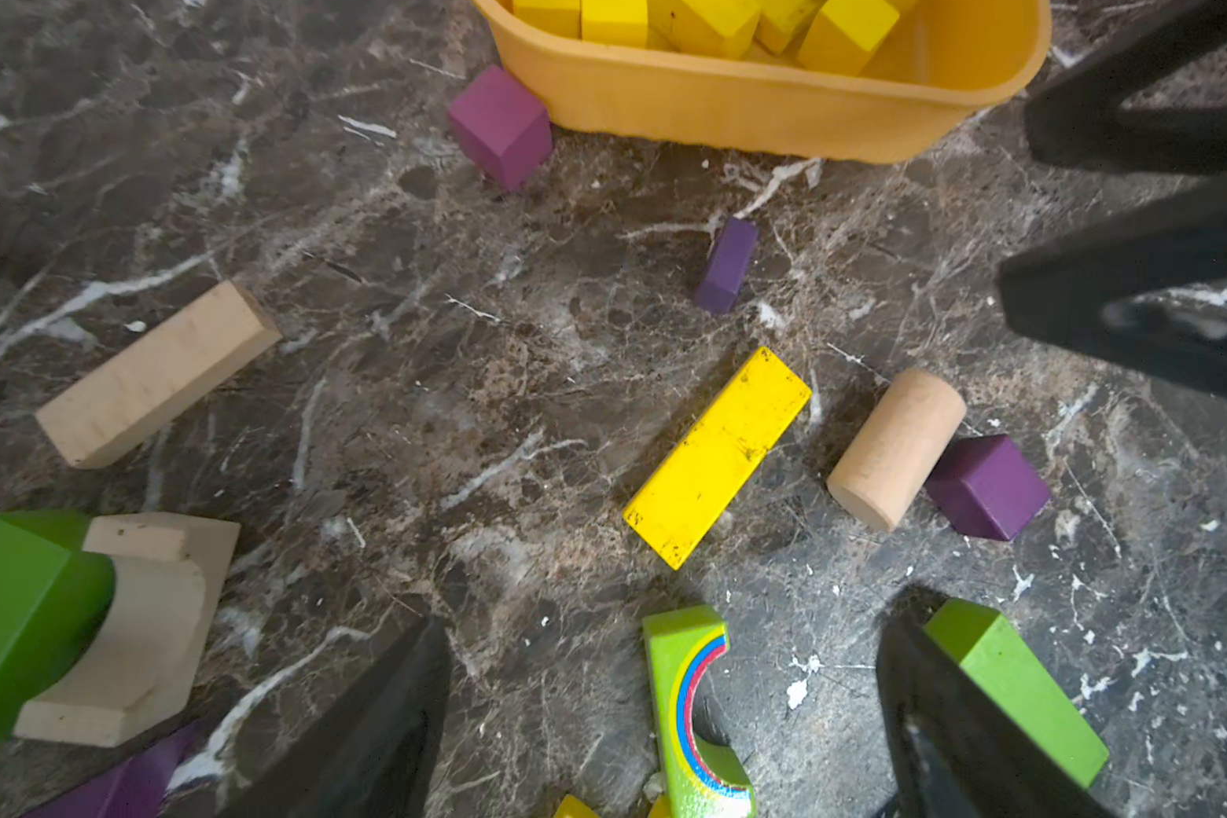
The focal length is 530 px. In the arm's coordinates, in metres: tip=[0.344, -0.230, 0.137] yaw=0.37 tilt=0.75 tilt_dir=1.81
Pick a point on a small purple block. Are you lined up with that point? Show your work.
Small purple block: pixel (499, 119)
Spot straight below the gripper: (626, 564)
Offset right in the picture ≈ -0.058 m
Offset up in the picture ≈ 0.166 m
Picture right, in the arm's axes = (cos(yaw), sin(yaw)) = (cos(0.37), sin(0.37)) = (0.932, 0.362)
Picture up, in the arm's axes = (-sin(yaw), cos(yaw)) = (-0.362, 0.932)
Move = offset right × picture right + offset up × picture up = -0.058 × (0.932, 0.362) + 0.166 × (-0.362, 0.932) = (-0.114, 0.134) m
Target = tip + move = (0.344, -0.230) + (-0.114, 0.134) = (0.230, -0.096) m
Distance to move = √((-0.114)² + 0.134²) = 0.176 m
Lined up (within 0.02 m)? 0.176 ≥ 0.02, so no
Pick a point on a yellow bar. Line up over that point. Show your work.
Yellow bar: pixel (688, 492)
Spot straight below the gripper: (626, 564)
Offset right in the picture ≈ 0.023 m
Offset up in the picture ≈ 0.026 m
Picture right, in the arm's axes = (cos(yaw), sin(yaw)) = (cos(0.37), sin(0.37)) = (0.932, 0.362)
Picture up, in the arm's axes = (-sin(yaw), cos(yaw)) = (-0.362, 0.932)
Move = offset right × picture right + offset up × picture up = 0.023 × (0.932, 0.362) + 0.026 × (-0.362, 0.932) = (0.012, 0.033) m
Target = tip + move = (0.344, -0.230) + (0.012, 0.033) = (0.356, -0.197) m
Distance to move = √(0.012² + 0.033²) = 0.035 m
Lined up already (within 0.02 m)? 0.035 ≥ 0.02, so no
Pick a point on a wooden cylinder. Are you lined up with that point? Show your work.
Wooden cylinder: pixel (887, 462)
Spot straight below the gripper: (626, 564)
Offset right in the picture ≈ 0.100 m
Offset up in the picture ≈ 0.037 m
Picture right, in the arm's axes = (cos(yaw), sin(yaw)) = (cos(0.37), sin(0.37)) = (0.932, 0.362)
Picture up, in the arm's axes = (-sin(yaw), cos(yaw)) = (-0.362, 0.932)
Move = offset right × picture right + offset up × picture up = 0.100 × (0.932, 0.362) + 0.037 × (-0.362, 0.932) = (0.080, 0.071) m
Target = tip + move = (0.344, -0.230) + (0.080, 0.071) = (0.424, -0.159) m
Distance to move = √(0.080² + 0.071²) = 0.107 m
Lined up (within 0.02 m)? 0.107 ≥ 0.02, so no
